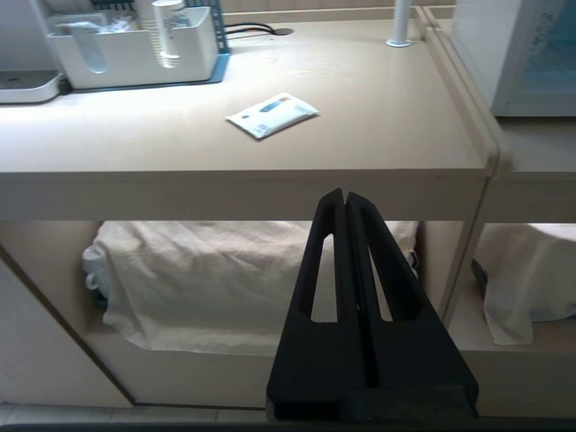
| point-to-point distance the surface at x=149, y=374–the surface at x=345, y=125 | 844 mm |
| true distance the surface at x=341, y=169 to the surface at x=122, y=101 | 461 mm |
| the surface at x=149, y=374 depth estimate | 1042 mm |
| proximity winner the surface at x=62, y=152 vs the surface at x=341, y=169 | the surface at x=341, y=169 |
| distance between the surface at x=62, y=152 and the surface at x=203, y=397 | 806 mm |
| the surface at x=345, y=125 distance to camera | 608 mm |
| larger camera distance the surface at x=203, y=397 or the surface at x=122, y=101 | the surface at x=203, y=397 |
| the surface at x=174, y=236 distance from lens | 908 mm |
